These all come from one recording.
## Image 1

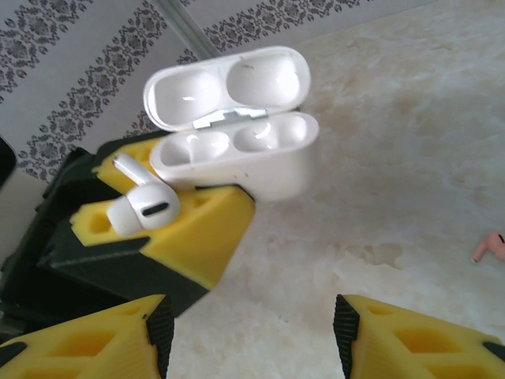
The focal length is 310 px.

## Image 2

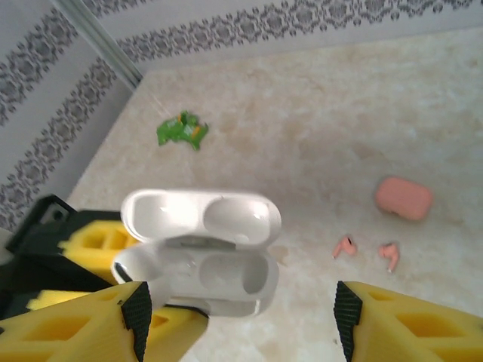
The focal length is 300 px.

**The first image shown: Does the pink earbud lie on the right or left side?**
right

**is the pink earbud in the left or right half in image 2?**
right

